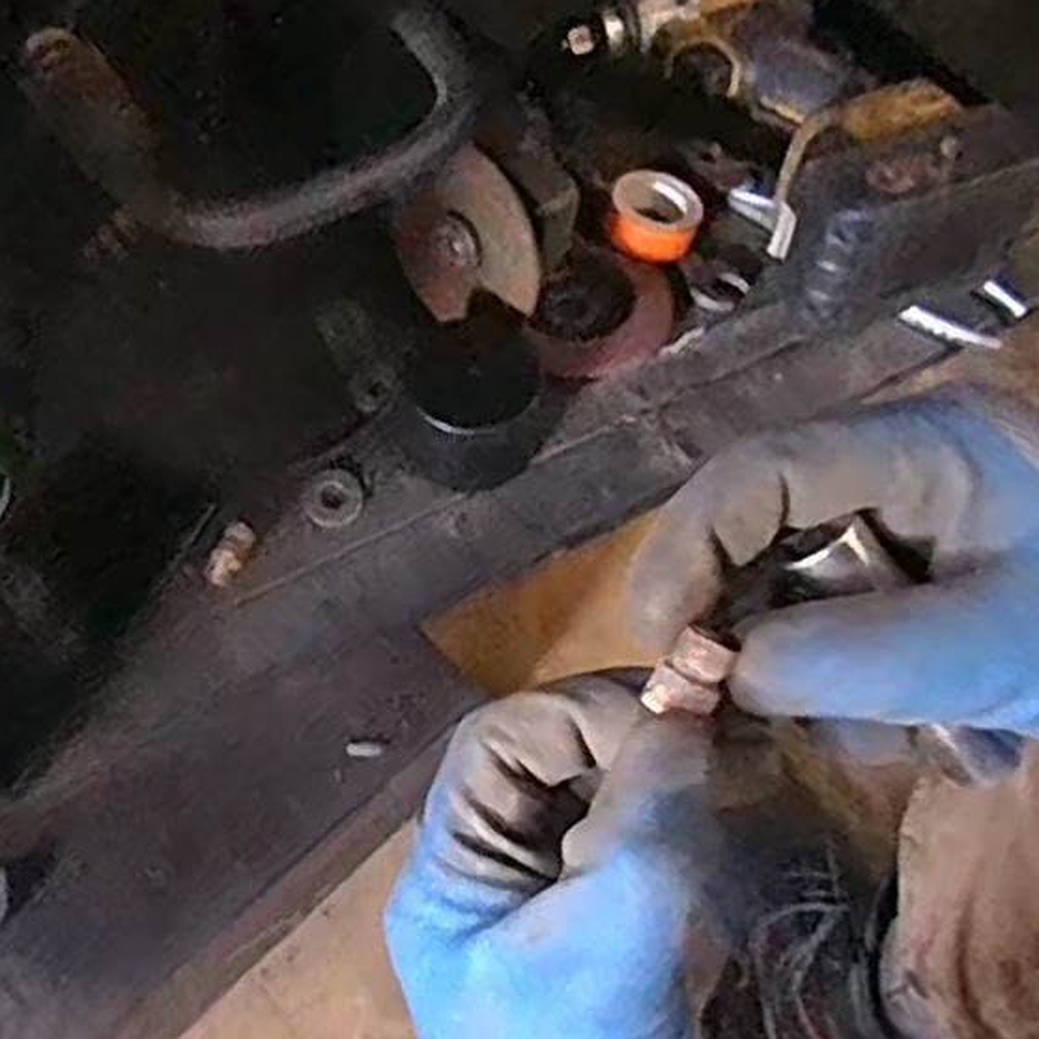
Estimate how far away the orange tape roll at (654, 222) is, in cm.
61.9
